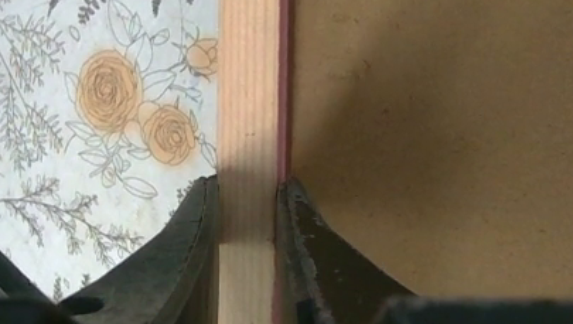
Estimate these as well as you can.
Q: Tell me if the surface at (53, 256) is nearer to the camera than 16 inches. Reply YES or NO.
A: YES
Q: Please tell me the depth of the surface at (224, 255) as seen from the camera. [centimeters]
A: 14.7
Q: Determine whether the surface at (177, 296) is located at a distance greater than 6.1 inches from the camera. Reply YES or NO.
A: NO
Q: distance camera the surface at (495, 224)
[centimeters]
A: 14.6
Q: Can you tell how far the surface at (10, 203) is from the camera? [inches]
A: 12.6
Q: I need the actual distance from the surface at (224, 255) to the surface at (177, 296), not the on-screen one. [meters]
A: 0.068
